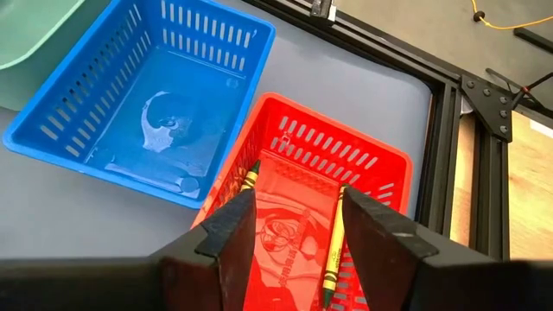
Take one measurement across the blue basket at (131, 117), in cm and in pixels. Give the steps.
Real span ≈ 11.2 cm
Opposite edges: (64, 59), (242, 122)
Span in pixels = sqrt((242 - 64)^2 + (122 - 59)^2) = 189 px
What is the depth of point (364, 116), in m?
0.28
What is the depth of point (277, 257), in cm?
20.2
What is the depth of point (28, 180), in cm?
18.9
